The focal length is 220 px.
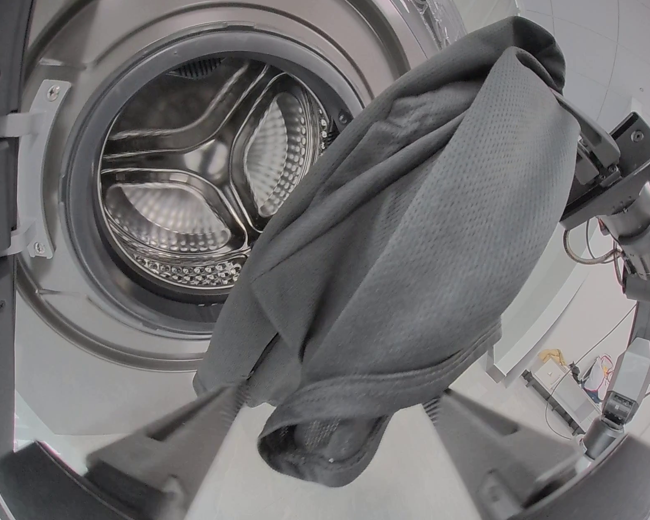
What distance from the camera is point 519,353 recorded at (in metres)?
1.162

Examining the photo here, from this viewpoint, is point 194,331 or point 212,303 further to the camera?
point 212,303

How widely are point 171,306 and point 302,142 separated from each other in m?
0.437

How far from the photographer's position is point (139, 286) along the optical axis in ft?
0.649

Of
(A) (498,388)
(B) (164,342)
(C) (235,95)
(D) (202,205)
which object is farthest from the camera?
(A) (498,388)

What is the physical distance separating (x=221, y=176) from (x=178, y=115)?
0.146 m

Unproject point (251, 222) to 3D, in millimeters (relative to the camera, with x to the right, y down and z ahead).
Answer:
(-182, -95, 518)

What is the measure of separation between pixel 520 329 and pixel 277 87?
85.76 inches

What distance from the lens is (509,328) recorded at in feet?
5.334

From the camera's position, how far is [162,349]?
0.212m

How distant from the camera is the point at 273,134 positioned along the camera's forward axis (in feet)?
1.419

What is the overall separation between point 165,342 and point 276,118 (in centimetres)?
46.4

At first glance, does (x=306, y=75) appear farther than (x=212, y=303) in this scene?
No

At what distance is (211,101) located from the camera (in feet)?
1.029

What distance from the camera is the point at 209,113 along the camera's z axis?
319 mm

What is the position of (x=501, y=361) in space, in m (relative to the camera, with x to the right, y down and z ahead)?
(1.363, 0.770, 1.247)

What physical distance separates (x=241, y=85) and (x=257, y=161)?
160 millimetres

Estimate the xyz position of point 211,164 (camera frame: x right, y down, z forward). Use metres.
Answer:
(-0.223, -0.190, 0.377)

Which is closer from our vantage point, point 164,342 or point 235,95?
point 164,342

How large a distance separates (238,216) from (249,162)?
0.129 meters

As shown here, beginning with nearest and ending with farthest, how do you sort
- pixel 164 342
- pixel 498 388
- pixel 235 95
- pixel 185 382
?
pixel 164 342 < pixel 185 382 < pixel 235 95 < pixel 498 388

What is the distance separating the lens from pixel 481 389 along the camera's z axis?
1.076 metres

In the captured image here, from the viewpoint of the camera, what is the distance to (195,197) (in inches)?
15.65
